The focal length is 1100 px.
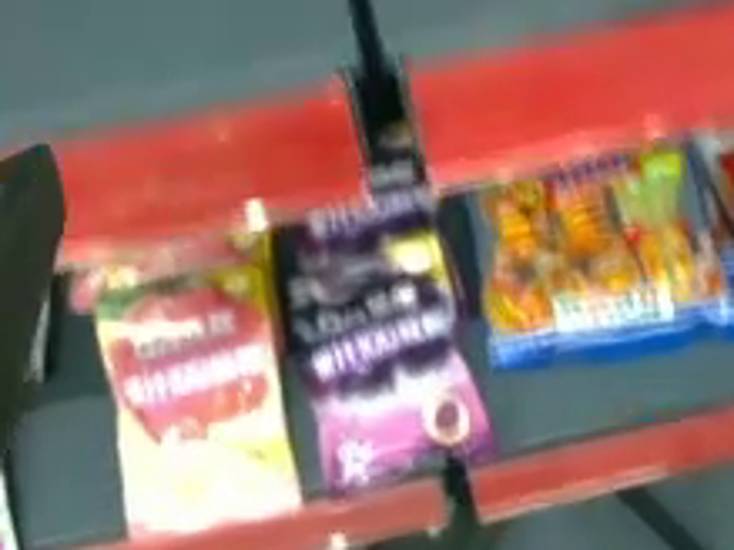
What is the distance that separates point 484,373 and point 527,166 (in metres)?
0.374

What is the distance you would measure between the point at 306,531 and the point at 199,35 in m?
0.438

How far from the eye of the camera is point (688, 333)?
0.695m

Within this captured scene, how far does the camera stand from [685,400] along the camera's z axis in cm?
69.4

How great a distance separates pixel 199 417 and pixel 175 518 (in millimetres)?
64

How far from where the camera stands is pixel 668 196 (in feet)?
2.363

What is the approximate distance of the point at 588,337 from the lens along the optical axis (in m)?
0.691

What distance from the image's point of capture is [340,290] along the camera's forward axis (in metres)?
0.746

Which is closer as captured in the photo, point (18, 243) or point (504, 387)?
point (18, 243)

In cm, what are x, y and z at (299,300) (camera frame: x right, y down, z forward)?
(-4.4, 1.7, 74.9)

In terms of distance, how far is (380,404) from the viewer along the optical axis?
706 millimetres

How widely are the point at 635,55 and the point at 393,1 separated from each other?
0.078m

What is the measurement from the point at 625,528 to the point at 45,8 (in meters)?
0.828

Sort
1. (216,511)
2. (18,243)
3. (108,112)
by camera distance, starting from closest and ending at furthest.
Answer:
(18,243), (108,112), (216,511)

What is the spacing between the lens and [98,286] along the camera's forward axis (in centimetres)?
76.1

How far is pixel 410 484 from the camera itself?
698 mm

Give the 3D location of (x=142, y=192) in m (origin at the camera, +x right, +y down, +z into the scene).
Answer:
(-0.070, -0.026, 0.347)

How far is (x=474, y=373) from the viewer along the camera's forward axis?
71.0 centimetres

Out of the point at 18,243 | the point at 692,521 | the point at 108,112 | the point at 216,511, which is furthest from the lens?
the point at 692,521

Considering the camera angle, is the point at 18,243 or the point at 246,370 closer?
the point at 18,243

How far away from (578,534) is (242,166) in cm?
79.1

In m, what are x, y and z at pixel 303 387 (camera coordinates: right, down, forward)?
(-0.040, 0.073, 0.723)

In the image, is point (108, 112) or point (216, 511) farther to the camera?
point (216, 511)
